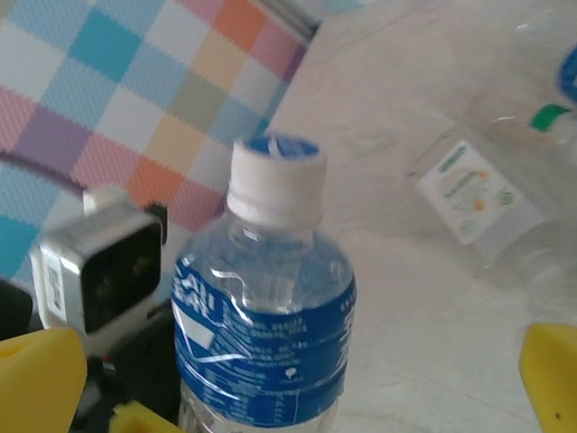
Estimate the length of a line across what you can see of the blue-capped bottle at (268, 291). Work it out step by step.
Physical size ≈ 6.2 cm
Endpoints: (172, 291), (355, 291)
Size in the image = 355 - 172 = 183 px
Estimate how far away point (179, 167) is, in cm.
79.6
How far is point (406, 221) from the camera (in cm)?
47.5
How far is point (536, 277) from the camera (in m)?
0.31
